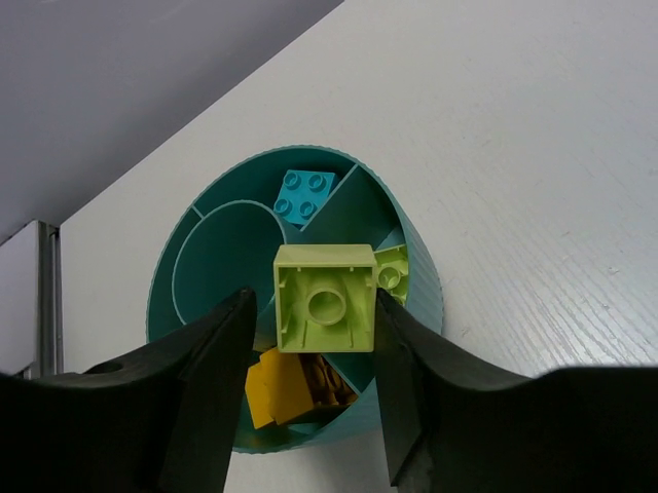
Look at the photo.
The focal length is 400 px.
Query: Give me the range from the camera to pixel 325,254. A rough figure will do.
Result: ~139 millimetres
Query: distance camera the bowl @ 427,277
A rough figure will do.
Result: ~182 millimetres
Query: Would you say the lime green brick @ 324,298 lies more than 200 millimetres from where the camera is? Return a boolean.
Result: false
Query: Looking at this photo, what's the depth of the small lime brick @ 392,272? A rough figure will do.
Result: ~210 millimetres
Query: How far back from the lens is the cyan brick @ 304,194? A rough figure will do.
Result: ~217 millimetres
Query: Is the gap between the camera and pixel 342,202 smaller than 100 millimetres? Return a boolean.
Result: false
